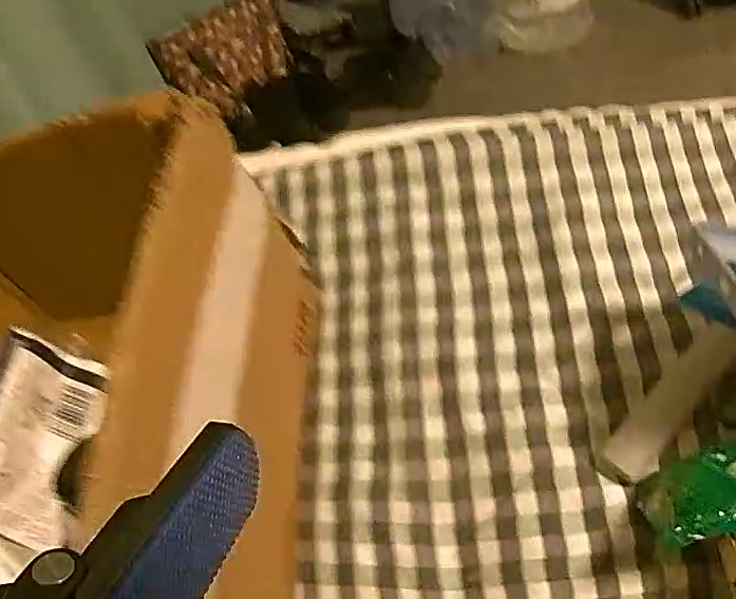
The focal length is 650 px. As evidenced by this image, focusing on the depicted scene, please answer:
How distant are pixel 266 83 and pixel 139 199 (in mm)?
1135

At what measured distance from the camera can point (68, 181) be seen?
28.9 cm

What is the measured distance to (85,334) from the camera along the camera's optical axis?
390mm

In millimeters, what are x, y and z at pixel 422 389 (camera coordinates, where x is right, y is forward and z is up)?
(25, 299, -41)

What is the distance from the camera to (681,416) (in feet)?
0.81

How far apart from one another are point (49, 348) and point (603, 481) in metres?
0.29

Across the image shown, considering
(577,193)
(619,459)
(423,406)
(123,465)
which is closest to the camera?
(123,465)

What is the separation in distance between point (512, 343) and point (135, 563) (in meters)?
0.24

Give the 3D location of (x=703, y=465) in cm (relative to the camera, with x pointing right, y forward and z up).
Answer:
(11.8, 20.7, -6.3)

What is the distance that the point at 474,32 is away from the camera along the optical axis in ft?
4.56

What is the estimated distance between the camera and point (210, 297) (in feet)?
0.74

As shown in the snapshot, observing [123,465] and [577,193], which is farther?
[577,193]

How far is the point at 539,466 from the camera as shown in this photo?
0.853 ft

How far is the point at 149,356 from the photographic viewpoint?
0.616 ft

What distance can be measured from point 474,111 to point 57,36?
0.87 metres

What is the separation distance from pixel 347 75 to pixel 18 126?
79.0 centimetres

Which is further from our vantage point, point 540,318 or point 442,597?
point 540,318

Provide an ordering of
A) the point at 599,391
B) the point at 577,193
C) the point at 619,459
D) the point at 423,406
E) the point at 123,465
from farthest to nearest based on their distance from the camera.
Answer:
1. the point at 577,193
2. the point at 423,406
3. the point at 599,391
4. the point at 619,459
5. the point at 123,465

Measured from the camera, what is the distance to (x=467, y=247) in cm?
33.2

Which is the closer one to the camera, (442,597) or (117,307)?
(442,597)

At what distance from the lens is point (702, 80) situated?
1185 mm

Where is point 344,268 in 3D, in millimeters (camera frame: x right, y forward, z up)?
(-13, 354, 16)

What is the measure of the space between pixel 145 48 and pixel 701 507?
1.45 meters
